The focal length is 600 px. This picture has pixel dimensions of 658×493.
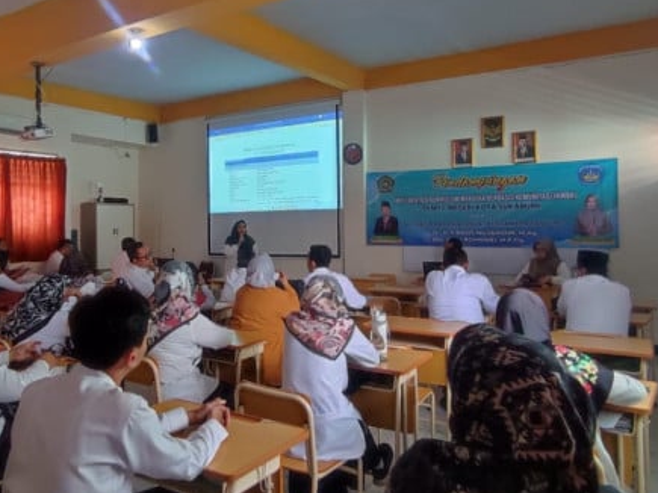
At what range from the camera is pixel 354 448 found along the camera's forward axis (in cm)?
280

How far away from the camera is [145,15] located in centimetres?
406

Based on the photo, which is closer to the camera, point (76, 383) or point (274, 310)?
point (76, 383)

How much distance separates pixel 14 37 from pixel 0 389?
13.0ft

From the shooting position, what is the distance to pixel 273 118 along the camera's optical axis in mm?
8356

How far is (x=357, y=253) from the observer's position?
7.95 meters

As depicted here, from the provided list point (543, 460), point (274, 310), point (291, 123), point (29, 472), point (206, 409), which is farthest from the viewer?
point (291, 123)

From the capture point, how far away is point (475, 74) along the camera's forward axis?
7.04m

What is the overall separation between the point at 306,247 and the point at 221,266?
1.57m

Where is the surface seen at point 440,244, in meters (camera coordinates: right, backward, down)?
(1.32, -7.43, -0.06)

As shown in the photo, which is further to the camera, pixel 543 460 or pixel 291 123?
pixel 291 123

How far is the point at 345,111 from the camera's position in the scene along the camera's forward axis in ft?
25.7

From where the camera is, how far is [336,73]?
23.1 ft

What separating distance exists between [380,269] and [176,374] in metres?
4.65

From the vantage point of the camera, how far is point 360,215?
25.9 ft

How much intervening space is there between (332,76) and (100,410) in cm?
606

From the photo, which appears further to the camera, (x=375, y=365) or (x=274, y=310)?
(x=274, y=310)

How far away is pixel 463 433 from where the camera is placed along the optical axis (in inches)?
49.4

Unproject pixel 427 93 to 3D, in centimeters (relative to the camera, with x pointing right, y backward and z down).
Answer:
(120, -737, -191)

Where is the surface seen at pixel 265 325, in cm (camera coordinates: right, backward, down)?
(-41, -382, 48)

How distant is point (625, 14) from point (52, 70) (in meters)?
6.39

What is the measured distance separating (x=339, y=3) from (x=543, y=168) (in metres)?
3.01

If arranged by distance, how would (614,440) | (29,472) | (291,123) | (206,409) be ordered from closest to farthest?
1. (29,472)
2. (206,409)
3. (614,440)
4. (291,123)
